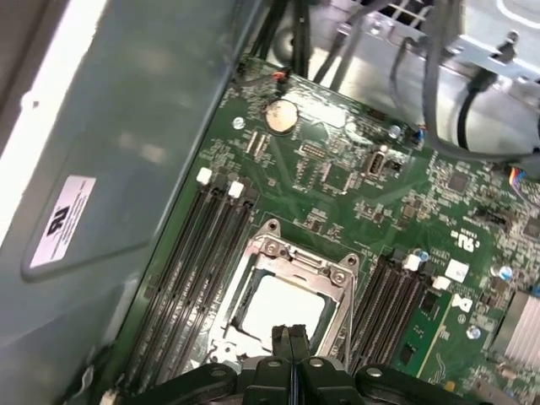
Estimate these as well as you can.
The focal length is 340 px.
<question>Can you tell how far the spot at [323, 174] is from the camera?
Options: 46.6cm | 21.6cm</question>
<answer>21.6cm</answer>
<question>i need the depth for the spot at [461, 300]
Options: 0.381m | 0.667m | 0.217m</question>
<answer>0.217m</answer>
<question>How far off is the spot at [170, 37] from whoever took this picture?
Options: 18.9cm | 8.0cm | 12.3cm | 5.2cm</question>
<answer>12.3cm</answer>
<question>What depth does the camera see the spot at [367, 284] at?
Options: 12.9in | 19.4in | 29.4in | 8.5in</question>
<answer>8.5in</answer>
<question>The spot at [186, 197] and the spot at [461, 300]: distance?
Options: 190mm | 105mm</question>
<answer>190mm</answer>
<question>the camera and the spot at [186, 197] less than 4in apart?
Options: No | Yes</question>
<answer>No</answer>
